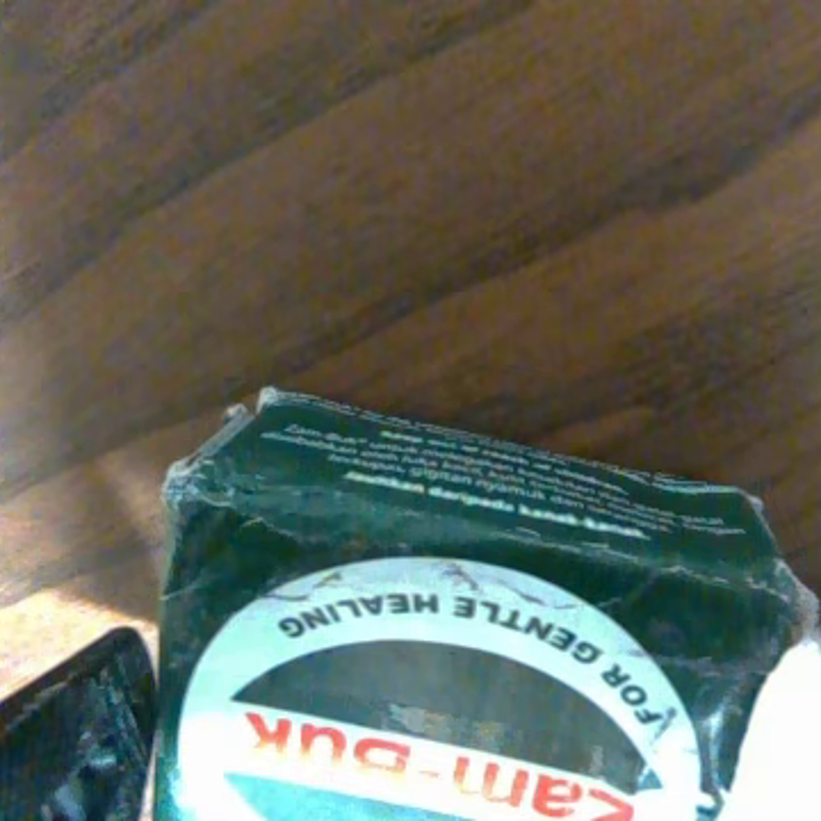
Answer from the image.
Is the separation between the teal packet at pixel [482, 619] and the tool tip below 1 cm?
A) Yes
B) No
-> B)
